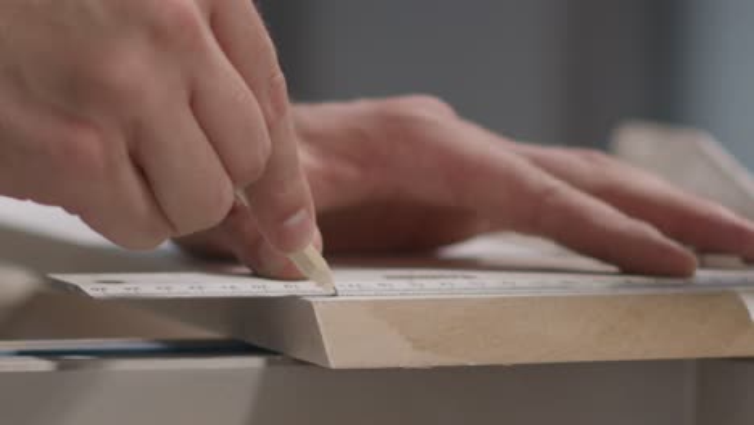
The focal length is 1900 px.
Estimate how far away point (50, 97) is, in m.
0.528
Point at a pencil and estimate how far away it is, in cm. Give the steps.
Position in the image: (305, 258)
Opposite edges: (236, 190), (334, 287)
Size in the image = √((334 − 236)² + (287 − 190)²) = 138 px
True size ≈ 4.2 cm
Distance = focal length × true size / size in the image = 1900 × 4.2 / 138 = 57.8 cm
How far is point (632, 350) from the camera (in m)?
0.557
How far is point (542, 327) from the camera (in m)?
0.553
